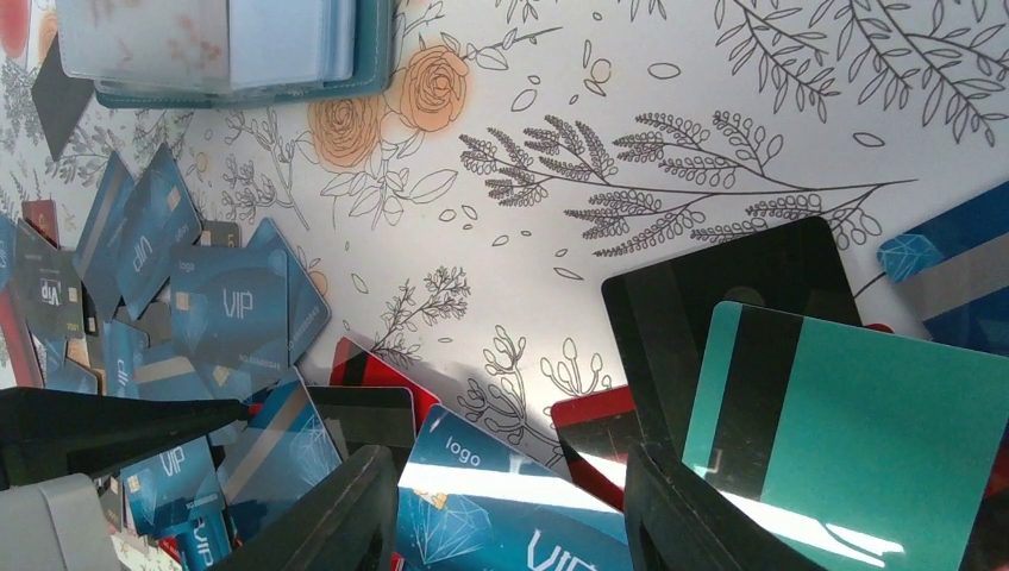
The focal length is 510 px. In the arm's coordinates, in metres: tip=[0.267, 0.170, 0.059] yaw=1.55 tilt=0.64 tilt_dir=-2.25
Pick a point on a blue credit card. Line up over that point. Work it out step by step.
Blue credit card: pixel (492, 512)
Going straight down, the gripper lands at: (614, 403)
Offset right in the picture ≈ -0.032 m
Offset up in the picture ≈ -0.035 m
Picture right, in the arm's axes = (cos(yaw), sin(yaw)) = (cos(1.55), sin(1.55)) = (0.021, 1.000)
Picture up, in the arm's axes = (-sin(yaw), cos(yaw)) = (-1.000, 0.021)
Move = offset right × picture right + offset up × picture up = -0.032 × (0.021, 1.000) + (-0.035) × (-1.000, 0.021) = (0.034, -0.033) m
Target = tip + move = (0.267, 0.170) + (0.034, -0.033) = (0.301, 0.137) m
Length of the move = √(0.034² + (-0.033)²) = 0.047 m
Lined up already (within 0.02 m)? 0.047 ≥ 0.02, so no
